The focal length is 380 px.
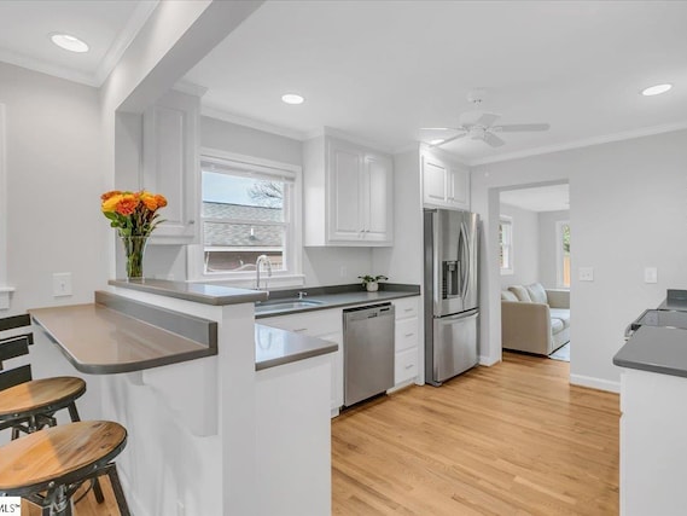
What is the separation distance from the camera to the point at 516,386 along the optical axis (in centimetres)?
377

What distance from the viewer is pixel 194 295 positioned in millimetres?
1217

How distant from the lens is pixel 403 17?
1.79 meters

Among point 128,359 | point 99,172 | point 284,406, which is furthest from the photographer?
point 99,172

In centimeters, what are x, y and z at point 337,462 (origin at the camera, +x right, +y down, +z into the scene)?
(-4, 129, 238)

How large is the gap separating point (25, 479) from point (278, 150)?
113 inches

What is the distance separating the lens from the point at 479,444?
2.59m

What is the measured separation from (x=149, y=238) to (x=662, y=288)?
415 cm

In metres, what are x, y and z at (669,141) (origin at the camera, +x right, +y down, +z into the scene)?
(2.89, -1.03, 3.29)

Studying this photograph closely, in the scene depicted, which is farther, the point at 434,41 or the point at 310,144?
the point at 310,144

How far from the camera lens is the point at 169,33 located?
1.56 meters

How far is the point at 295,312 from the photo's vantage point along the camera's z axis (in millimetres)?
2790

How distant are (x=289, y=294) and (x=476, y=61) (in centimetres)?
233

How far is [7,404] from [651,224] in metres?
4.64

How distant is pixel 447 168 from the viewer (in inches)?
166

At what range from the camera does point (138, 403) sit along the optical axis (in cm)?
178

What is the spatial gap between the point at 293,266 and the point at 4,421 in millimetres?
2309

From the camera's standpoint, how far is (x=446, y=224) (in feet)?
12.7

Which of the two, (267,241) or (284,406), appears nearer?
(284,406)

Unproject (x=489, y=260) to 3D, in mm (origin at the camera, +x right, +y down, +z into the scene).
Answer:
(1751, 29, 4480)

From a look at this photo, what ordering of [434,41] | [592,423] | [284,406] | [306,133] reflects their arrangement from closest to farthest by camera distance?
1. [284,406]
2. [434,41]
3. [592,423]
4. [306,133]

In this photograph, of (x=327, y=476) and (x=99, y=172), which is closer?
(x=327, y=476)

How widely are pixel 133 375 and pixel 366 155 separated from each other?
3028 mm
